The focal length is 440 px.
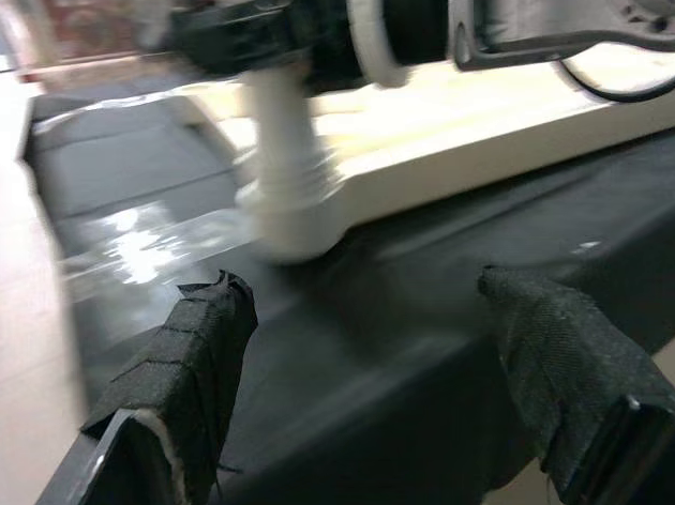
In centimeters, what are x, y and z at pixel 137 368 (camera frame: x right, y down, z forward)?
(-3.1, 1.8, 6.8)

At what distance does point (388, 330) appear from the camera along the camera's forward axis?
189mm

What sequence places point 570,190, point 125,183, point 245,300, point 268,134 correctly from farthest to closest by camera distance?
point 125,183
point 570,190
point 268,134
point 245,300

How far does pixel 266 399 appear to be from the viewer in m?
0.161

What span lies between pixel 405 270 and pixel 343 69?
0.101 m

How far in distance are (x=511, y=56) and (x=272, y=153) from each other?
109 mm

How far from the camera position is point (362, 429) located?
15.3 cm

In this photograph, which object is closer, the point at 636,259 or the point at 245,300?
the point at 245,300

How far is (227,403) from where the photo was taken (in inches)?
3.27

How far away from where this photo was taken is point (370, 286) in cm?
21.5

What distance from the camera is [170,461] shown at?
0.209ft

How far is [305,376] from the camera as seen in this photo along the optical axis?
0.171m

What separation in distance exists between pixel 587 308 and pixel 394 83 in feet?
0.467

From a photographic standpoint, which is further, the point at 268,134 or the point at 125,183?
the point at 125,183

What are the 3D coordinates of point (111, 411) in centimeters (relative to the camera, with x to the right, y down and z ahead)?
(-3.1, 2.2, 6.1)

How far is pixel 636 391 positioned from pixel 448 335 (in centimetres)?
12.4

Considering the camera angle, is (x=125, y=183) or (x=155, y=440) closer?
(x=155, y=440)

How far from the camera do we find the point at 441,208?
10.86 inches

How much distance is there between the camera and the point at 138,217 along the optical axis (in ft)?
0.999

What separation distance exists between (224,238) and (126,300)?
2.68 inches

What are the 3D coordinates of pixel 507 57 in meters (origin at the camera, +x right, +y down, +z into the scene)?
(0.067, -0.077, 0.171)

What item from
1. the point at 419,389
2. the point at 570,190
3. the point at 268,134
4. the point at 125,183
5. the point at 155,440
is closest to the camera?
the point at 155,440

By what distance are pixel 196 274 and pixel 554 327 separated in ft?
0.649
